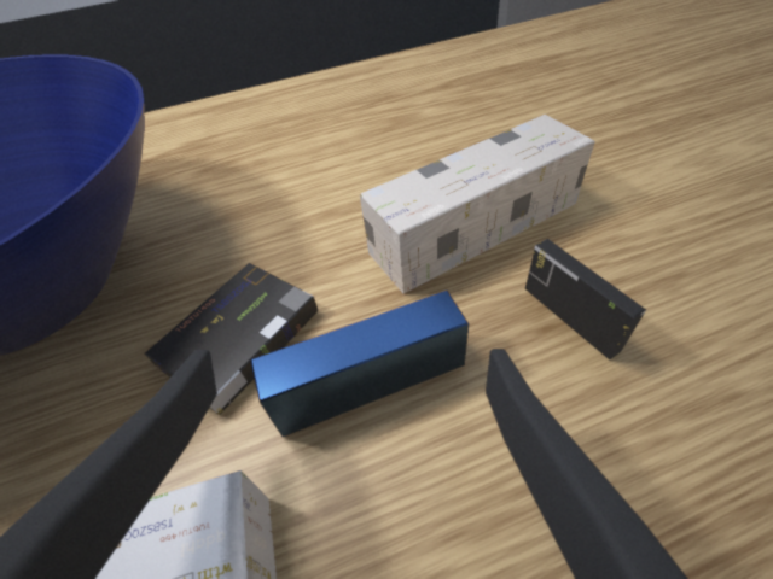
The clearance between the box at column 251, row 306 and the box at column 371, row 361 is 16 mm.
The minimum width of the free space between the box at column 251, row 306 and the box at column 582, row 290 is 117 mm.
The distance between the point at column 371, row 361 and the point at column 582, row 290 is 106 mm.
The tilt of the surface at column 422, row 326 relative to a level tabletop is 0 deg.
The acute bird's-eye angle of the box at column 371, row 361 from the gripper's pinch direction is 21 deg.
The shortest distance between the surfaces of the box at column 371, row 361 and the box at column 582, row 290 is 54 mm.
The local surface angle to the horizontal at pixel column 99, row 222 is 58 deg.
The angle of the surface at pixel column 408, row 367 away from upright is 0 deg.
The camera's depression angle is 49 deg.
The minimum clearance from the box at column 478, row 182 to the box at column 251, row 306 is 46 mm.
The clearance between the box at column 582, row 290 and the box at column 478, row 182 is 36 mm.
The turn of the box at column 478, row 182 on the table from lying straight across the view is 31 deg.
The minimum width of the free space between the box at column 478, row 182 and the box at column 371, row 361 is 34 mm.
